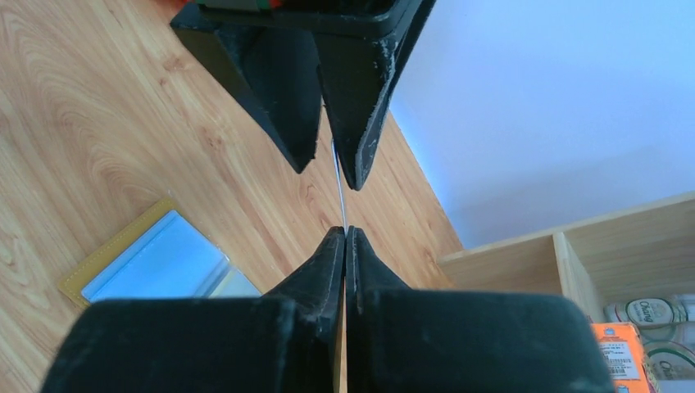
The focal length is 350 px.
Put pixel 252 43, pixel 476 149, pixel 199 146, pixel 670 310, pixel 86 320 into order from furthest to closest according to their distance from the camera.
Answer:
pixel 476 149
pixel 670 310
pixel 199 146
pixel 252 43
pixel 86 320

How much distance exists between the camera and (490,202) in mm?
723

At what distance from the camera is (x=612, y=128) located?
1.894ft

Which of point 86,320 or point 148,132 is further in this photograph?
point 148,132

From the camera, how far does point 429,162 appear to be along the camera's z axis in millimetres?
751

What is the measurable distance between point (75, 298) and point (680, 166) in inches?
31.26

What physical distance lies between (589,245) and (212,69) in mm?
589

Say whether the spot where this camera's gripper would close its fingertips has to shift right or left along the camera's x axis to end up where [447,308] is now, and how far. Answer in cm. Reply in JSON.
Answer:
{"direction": "right", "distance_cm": 1.6}

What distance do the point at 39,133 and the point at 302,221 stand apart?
255 mm

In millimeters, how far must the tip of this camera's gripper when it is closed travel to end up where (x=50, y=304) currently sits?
211

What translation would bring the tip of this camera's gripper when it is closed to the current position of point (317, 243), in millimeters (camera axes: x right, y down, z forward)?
(-27, 42, 286)

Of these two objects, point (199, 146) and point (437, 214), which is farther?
point (437, 214)

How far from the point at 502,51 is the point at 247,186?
0.504 metres

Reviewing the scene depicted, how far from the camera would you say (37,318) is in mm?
222

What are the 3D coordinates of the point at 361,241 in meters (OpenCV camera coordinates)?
(0.006, 0.016, 0.124)

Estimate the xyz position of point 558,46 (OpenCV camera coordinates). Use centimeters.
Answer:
(35.1, -24.3, 56.9)

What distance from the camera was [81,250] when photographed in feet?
0.825

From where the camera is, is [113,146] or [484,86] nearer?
[113,146]

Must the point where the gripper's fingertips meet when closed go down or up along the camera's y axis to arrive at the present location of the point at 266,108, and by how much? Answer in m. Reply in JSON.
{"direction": "up", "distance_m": 0.050}

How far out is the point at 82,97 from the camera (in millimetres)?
286

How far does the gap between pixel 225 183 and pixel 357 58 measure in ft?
0.986

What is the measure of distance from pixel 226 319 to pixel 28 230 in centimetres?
28.4

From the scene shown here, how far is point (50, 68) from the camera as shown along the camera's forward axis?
0.277 meters

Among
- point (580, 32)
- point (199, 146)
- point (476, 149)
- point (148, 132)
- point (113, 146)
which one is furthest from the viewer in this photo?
point (476, 149)

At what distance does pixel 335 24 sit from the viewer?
0.086 m

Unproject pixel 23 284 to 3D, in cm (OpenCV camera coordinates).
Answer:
(-20.5, 5.7, 22.2)

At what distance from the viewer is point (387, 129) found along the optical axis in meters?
0.682
